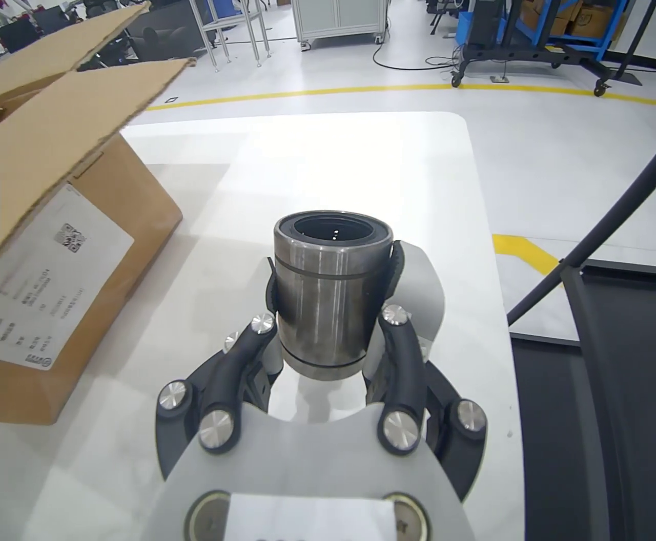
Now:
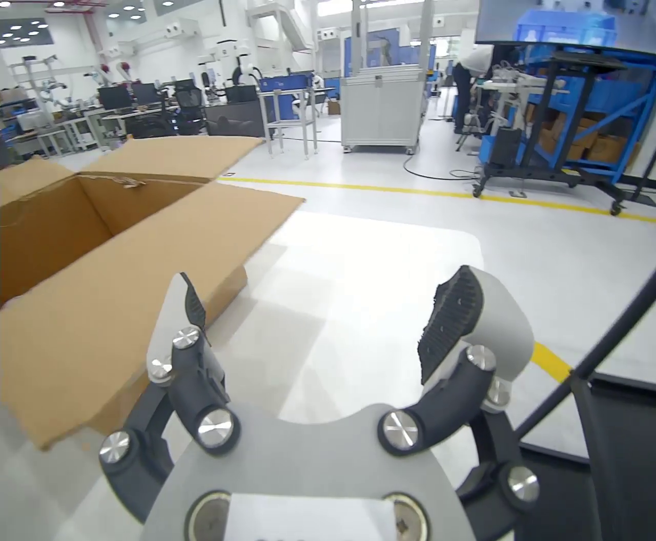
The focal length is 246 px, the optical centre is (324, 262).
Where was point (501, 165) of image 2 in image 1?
[481, 45]
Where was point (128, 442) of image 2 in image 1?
on the gripper
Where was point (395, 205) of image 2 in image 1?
[367, 108]
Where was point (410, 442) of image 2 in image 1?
on the gripper
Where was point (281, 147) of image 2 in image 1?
[226, 55]
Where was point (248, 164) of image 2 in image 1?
[190, 83]
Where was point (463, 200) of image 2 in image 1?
[441, 92]
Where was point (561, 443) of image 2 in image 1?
[542, 327]
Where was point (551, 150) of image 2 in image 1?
[533, 25]
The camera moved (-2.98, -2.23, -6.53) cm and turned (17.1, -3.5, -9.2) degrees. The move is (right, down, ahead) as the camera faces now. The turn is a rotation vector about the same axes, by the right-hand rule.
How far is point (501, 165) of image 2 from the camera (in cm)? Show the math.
Same point in image 1: (481, 45)
Lens distortion: too large to triangulate
Depth by eye ~ 205.9 cm
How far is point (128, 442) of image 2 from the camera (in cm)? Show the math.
Same point in image 1: it moves with the camera, so can't triangulate
Depth by eye ~ 6.2 cm
